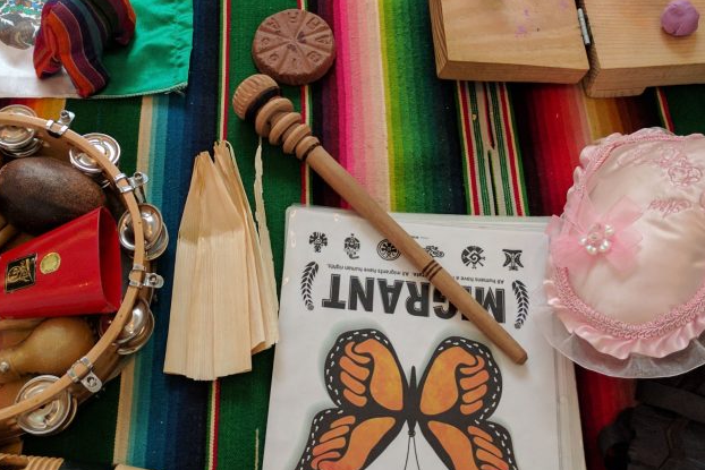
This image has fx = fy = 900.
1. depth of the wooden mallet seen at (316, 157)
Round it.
72 cm
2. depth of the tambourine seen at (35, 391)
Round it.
61 cm
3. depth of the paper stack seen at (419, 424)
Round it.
67 cm
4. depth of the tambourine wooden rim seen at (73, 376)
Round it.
60 cm
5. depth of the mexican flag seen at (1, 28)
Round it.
81 cm
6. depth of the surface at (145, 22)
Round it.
82 cm
